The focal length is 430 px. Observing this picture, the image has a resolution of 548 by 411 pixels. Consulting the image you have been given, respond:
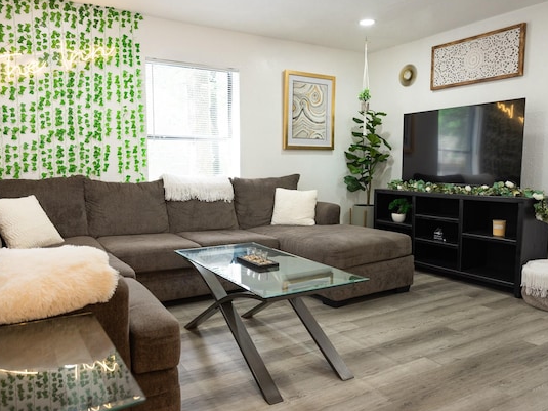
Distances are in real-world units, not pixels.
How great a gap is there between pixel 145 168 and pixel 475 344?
10.1 ft

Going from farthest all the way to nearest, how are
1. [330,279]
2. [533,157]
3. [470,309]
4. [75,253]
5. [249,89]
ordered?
[249,89] → [533,157] → [470,309] → [330,279] → [75,253]

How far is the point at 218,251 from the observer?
2797 mm

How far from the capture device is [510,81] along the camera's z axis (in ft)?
13.1

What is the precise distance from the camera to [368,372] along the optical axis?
2213 mm

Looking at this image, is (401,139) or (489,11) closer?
(489,11)

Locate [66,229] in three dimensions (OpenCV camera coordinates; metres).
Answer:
(-1.65, 0.19, 3.35)

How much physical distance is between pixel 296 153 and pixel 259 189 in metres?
0.86

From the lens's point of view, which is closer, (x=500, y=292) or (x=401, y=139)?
(x=500, y=292)

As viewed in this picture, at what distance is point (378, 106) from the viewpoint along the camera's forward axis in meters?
5.30

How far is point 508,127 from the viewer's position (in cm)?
368

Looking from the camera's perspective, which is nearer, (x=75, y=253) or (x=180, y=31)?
(x=75, y=253)

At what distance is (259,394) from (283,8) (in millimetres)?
3149

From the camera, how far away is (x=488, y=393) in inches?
79.8

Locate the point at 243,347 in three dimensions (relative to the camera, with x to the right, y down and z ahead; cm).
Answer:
(-15, 71, 211)

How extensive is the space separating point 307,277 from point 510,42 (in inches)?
127

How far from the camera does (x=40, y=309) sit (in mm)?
1316

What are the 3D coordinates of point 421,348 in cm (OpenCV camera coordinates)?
(86, 84, 251)

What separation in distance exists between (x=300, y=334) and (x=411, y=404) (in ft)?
2.94

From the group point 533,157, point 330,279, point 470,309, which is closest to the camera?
point 330,279

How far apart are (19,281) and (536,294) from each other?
3377 millimetres

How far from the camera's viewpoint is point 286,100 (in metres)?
4.78

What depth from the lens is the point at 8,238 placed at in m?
2.73
